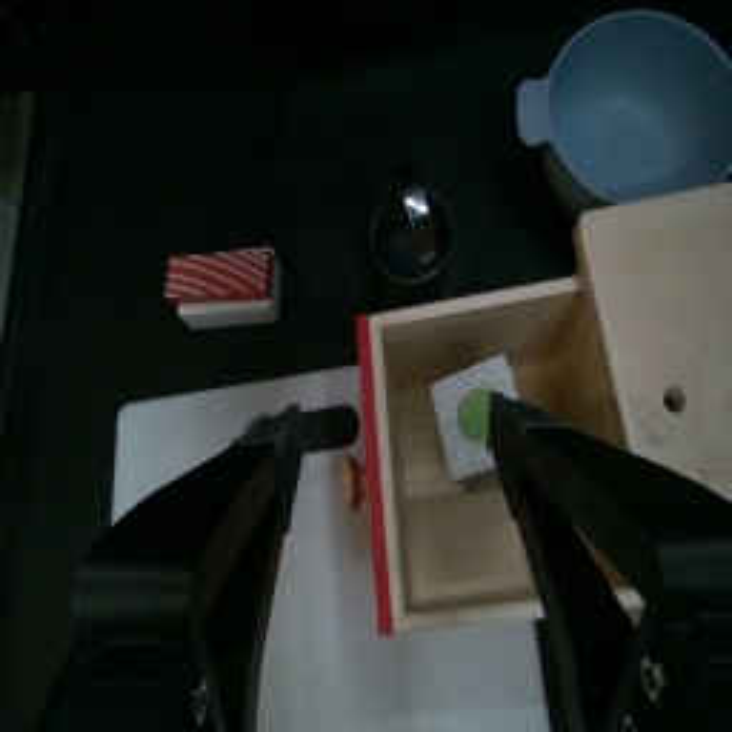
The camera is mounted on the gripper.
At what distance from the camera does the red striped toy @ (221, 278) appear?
About 334 millimeters
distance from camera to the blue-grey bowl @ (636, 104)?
About 372 millimeters
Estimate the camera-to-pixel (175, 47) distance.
About 407 millimeters
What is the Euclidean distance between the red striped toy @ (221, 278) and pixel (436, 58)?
About 238 millimeters
